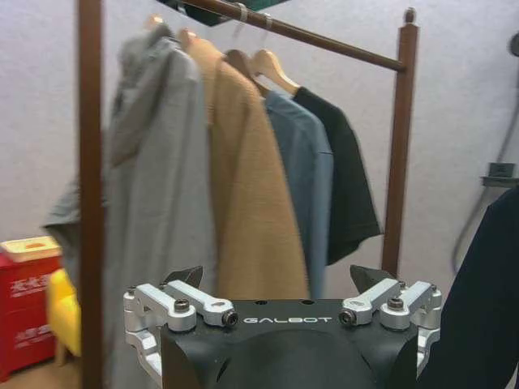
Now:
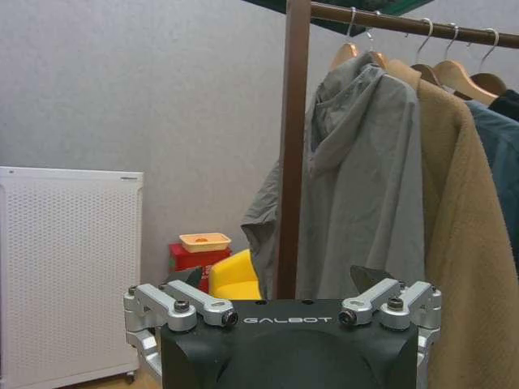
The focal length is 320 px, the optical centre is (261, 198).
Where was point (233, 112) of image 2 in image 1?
hidden
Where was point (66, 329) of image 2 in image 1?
out of view
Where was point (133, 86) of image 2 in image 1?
out of view
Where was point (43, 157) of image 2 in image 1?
out of view
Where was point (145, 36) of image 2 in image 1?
out of view
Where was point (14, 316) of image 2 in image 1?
out of view
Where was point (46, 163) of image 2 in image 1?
out of view
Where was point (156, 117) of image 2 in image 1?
out of view
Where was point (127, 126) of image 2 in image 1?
out of view
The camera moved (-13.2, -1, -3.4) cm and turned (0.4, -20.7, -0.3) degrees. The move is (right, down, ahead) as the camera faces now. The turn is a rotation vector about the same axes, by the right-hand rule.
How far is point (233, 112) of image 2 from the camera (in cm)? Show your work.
In image 1: hidden, so can't triangulate
Estimated depth: about 213.6 cm
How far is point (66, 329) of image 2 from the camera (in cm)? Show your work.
In image 1: out of view, so can't triangulate
Estimated depth: about 138.9 cm
